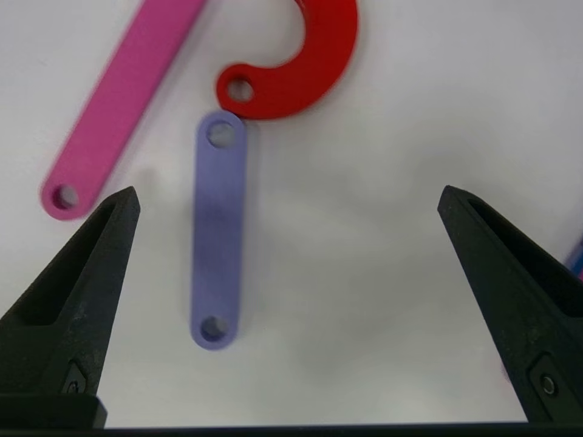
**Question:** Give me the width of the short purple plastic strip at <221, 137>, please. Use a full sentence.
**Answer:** The real width of the short purple plastic strip at <221, 137> is roughly 1.8 cm.

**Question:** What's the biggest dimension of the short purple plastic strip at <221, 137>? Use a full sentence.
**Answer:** The longest visible dimension of the short purple plastic strip at <221, 137> is 8.9 cm.

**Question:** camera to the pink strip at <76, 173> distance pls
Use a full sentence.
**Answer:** The z-distance from the camera to the pink strip at <76, 173> is 14.0 cm.

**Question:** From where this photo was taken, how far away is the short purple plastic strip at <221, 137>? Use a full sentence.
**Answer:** The camera is separated from the short purple plastic strip at <221, 137> by 14.5 cm.

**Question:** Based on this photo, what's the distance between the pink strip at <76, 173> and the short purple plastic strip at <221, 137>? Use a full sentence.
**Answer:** Going straight from the pink strip at <76, 173> to the short purple plastic strip at <221, 137> covers 5.4 cm.

